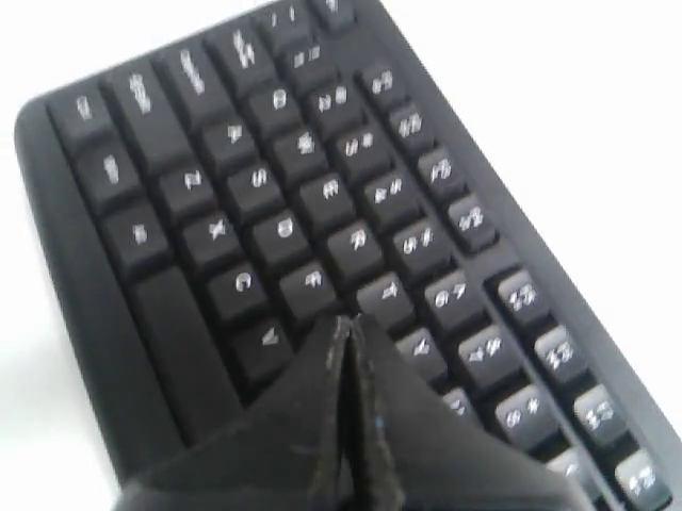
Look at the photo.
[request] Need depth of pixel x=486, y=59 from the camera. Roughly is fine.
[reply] It's about 9in away.
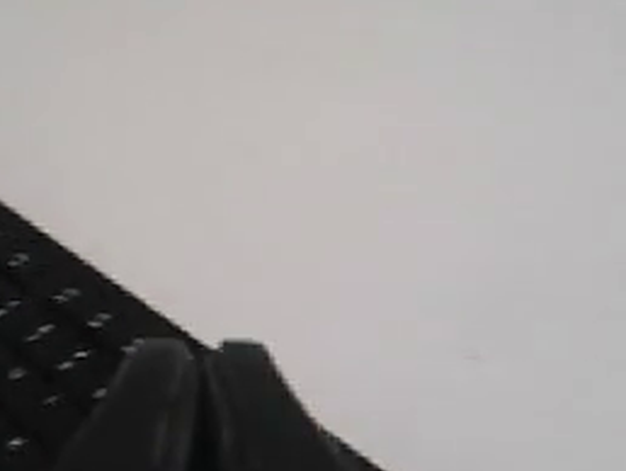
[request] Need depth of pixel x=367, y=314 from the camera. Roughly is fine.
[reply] It's about 19in away.
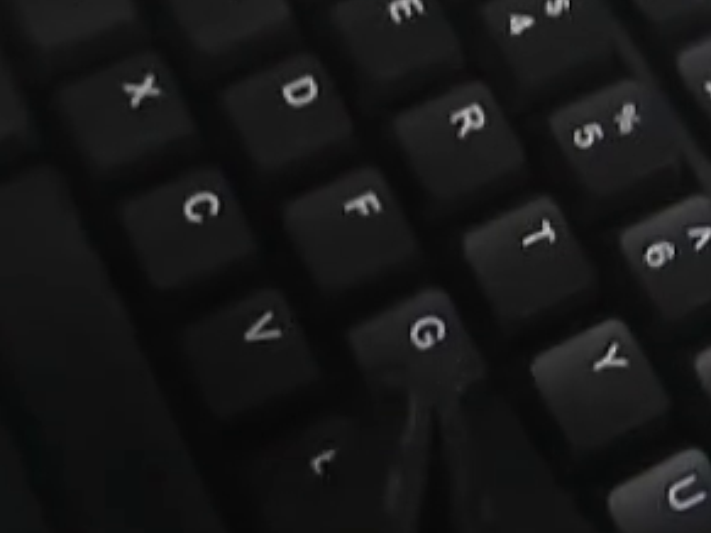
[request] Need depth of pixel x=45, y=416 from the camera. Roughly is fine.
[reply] It's about 6in away.
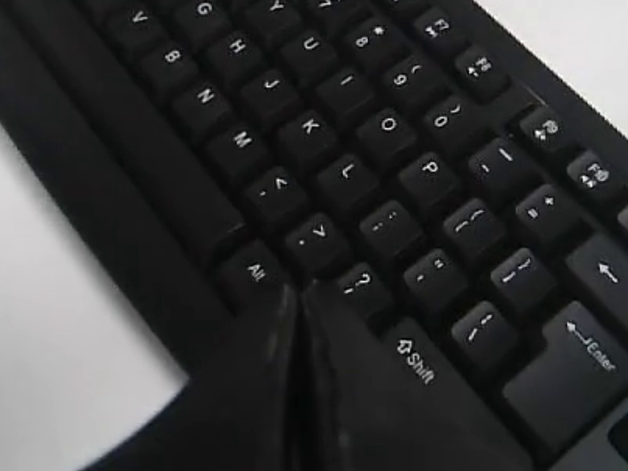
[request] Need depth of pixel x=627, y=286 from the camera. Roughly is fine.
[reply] It's about 8in away.
